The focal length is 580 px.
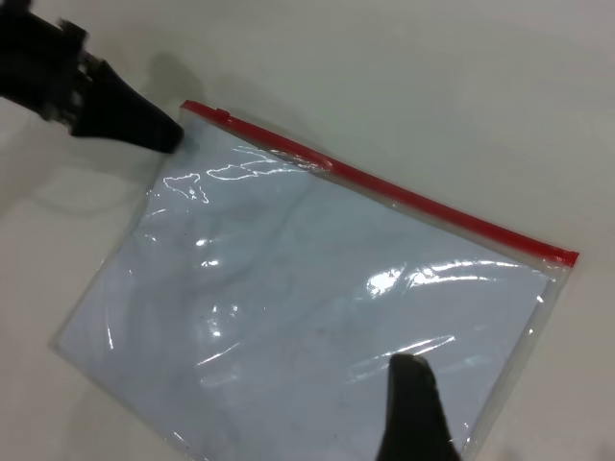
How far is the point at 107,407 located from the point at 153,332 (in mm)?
60

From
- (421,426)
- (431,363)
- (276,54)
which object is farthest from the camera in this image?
(276,54)

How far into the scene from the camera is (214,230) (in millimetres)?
428

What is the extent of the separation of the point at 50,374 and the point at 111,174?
0.164 m

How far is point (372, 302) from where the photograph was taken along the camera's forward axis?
37.4cm

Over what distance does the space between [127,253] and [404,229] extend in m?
0.215

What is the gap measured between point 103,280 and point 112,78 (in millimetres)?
158

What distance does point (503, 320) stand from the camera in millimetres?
348

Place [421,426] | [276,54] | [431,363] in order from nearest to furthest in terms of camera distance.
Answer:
[421,426], [431,363], [276,54]

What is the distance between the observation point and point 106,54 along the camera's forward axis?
21.23 inches

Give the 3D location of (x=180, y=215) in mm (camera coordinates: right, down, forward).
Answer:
(-92, -15, 442)

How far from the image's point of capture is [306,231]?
407 mm

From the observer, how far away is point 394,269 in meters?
0.377

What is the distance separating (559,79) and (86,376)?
0.389 metres

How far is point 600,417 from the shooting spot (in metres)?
0.317

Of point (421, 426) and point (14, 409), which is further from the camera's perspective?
point (14, 409)

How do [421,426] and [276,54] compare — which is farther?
[276,54]

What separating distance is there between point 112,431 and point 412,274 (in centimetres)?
23.1

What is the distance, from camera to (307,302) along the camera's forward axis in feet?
1.274

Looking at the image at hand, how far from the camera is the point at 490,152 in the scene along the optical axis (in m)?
0.388

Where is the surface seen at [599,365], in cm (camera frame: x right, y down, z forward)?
(16.4, 7.2, 32.6)

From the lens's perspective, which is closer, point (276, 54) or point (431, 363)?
point (431, 363)

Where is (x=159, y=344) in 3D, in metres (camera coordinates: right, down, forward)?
(-0.101, 0.077, 0.414)
